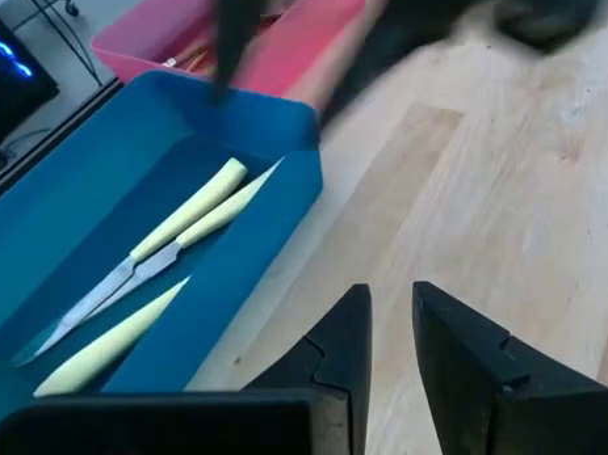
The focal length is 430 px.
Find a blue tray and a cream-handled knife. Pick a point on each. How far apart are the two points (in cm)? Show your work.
Blue tray: at (21, 264), depth ≈ 32.9 cm
Cream-handled knife: at (222, 184), depth ≈ 33.8 cm
Difference across the image ≈ 16.8 cm
Depth difference = 33.8 - 32.9 = 0.9 cm
Straight-line distance = sqrt(difference across the image^2 + depth difference^2) = sqrt(16.8^2 + 0.9^2) = 16.8 cm
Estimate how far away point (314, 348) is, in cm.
7.1
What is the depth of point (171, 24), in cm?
48.1
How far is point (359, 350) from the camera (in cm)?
7.0
